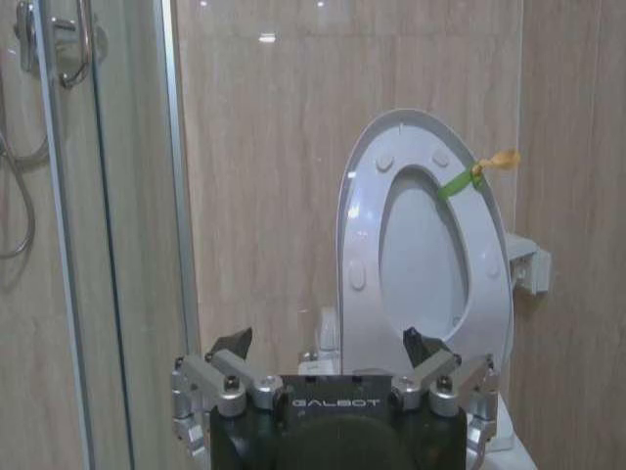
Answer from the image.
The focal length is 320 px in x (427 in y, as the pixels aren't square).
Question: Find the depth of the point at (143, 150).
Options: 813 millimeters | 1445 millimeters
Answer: 813 millimeters

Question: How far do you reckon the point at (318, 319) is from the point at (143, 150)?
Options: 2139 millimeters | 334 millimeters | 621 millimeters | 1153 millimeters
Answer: 621 millimeters

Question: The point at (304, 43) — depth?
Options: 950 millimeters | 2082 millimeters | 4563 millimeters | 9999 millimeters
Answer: 950 millimeters

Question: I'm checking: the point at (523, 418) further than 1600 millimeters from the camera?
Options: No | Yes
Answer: No

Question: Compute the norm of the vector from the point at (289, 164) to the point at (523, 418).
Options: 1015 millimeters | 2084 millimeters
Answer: 1015 millimeters

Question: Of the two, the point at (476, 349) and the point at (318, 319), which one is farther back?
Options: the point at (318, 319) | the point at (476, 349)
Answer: the point at (318, 319)

